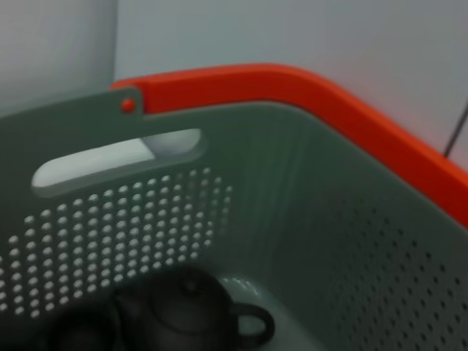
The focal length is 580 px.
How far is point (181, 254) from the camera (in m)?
0.443
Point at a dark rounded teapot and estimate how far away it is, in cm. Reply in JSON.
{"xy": [180, 312], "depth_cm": 38.3}
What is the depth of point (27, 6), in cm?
61.9
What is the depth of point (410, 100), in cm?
34.9
